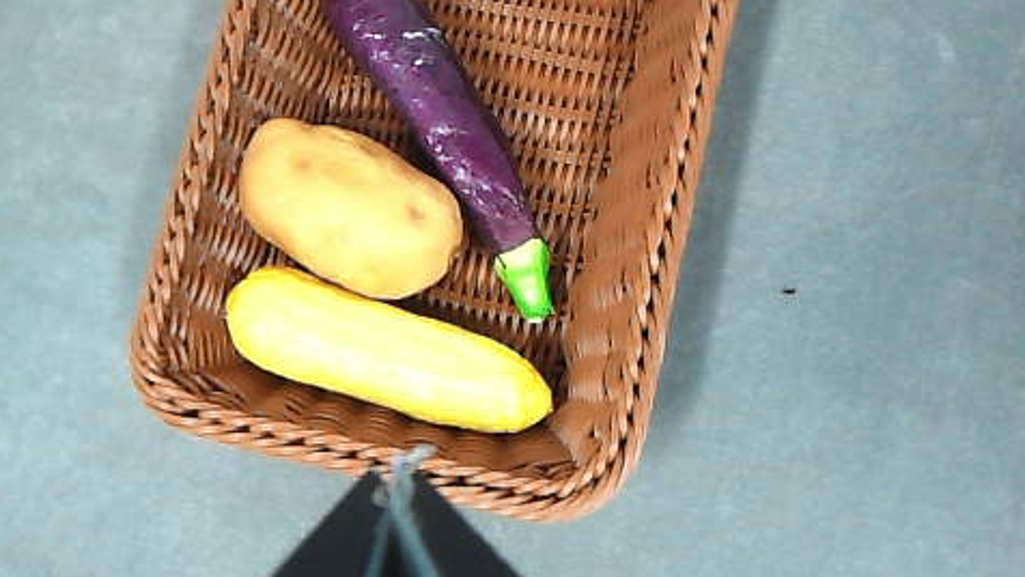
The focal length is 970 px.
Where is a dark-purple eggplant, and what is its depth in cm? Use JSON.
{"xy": [429, 91], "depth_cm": 38.1}
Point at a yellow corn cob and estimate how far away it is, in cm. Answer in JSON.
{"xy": [388, 349], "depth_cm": 36.5}
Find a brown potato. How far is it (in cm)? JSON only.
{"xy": [349, 209], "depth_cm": 35.8}
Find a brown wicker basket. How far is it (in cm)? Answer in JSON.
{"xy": [657, 201], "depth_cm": 35.3}
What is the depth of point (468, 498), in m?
0.34
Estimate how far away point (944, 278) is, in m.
0.39
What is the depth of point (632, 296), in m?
0.35
